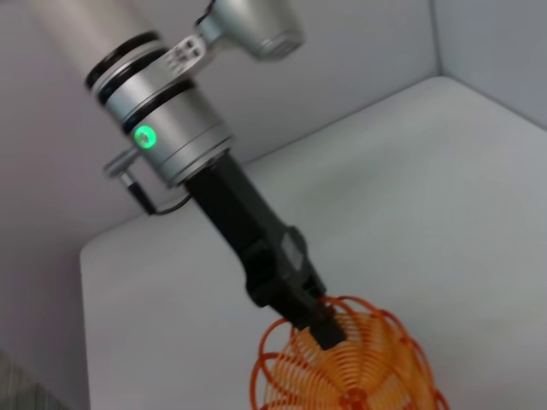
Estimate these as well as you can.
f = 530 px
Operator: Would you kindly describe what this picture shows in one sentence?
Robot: A silver and black robot arm reaches down to an orange woven basket on a pale surface.
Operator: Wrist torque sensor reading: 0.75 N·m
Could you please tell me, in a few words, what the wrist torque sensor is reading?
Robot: It reads 0.75 N·m.
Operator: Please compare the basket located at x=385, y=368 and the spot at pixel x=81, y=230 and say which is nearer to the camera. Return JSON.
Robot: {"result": "basket located at x=385, y=368"}
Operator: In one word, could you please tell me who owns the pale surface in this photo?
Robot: Unknown
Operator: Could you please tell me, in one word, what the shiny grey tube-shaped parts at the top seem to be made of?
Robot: Metal
